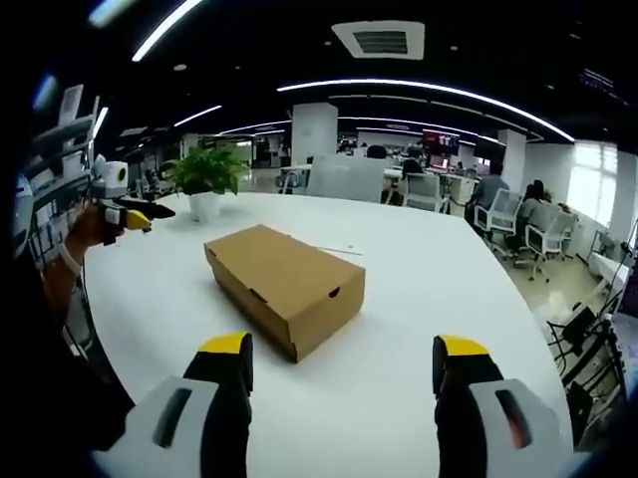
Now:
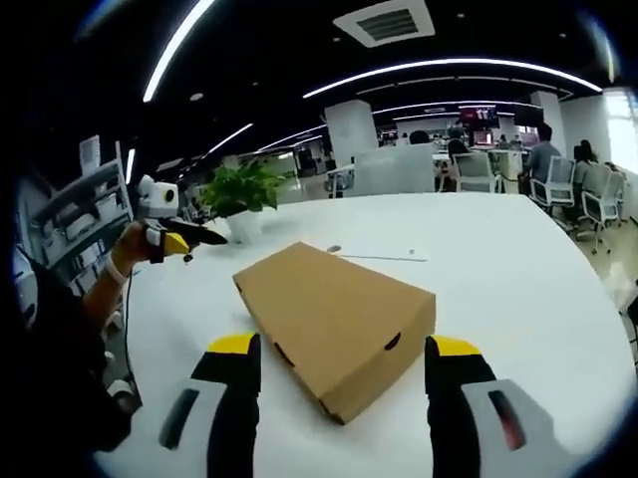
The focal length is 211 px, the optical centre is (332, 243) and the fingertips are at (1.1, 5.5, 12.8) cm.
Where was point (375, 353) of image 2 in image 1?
[323, 295]
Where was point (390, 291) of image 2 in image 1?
[332, 263]
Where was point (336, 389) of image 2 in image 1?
[298, 315]
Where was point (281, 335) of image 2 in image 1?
[254, 284]
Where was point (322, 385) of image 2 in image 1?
[287, 311]
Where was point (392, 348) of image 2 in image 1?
[334, 296]
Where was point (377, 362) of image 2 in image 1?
[323, 304]
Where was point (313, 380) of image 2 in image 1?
[280, 309]
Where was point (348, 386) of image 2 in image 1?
[304, 317]
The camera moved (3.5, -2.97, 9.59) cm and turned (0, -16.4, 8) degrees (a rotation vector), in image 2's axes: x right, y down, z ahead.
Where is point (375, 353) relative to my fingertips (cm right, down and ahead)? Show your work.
In image 1: (323, 295)
Lens distortion: too large to triangulate
Depth by eye ≈ 15.8 cm
Right of the camera ≈ 3.6 cm
Down from the camera ≈ 9.3 cm
From the fingertips = (right, down, depth) - fingertips = (3.6, 9.3, 15.8) - (1.1, 5.5, 12.8) = (2.5, 3.8, 3.0) cm
Would the fingertips close on that exact spot? no
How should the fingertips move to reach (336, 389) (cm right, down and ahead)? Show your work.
In image 1: (298, 315)
Lens distortion: too large to triangulate
Depth by eye ≈ 13.6 cm
Right of the camera ≈ 0.3 cm
Down from the camera ≈ 11.5 cm
From the fingertips = (right, down, depth) - fingertips = (0.3, 11.5, 13.6) - (1.1, 5.5, 12.8) = (-0.8, 6.0, 0.8) cm
Would the fingertips close on that exact spot? no
